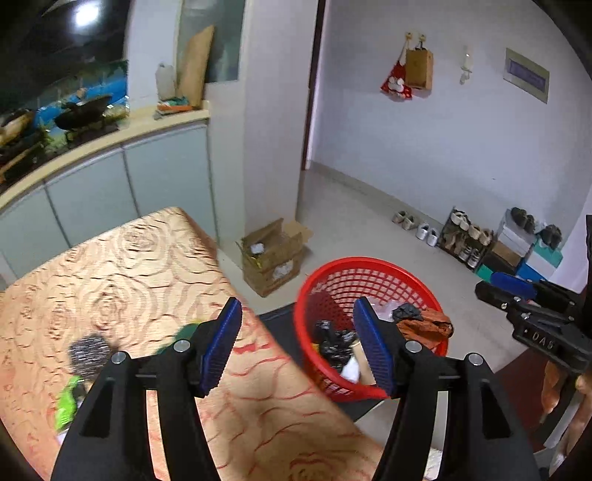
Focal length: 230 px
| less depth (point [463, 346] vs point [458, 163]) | Point [463, 346] |
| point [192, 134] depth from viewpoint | 80.6cm |
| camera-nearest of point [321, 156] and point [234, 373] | Point [234, 373] |
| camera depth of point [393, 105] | 144.8cm |
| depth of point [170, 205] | 90.9cm |
